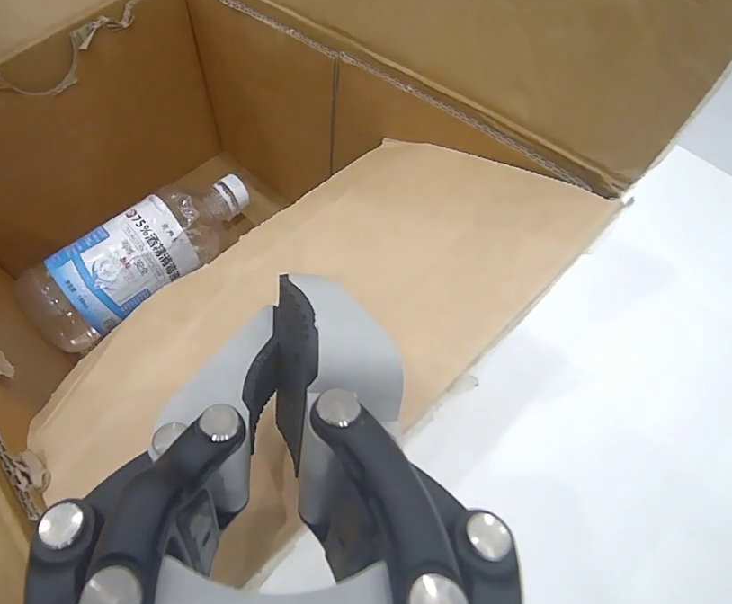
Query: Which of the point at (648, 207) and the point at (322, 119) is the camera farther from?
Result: the point at (648, 207)
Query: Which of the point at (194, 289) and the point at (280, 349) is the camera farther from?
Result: the point at (194, 289)
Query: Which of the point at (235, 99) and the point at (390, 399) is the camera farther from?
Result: the point at (235, 99)
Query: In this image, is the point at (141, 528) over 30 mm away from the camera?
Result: yes
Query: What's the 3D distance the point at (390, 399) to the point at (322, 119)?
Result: 226 mm
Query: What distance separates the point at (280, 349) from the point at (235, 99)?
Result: 282 mm
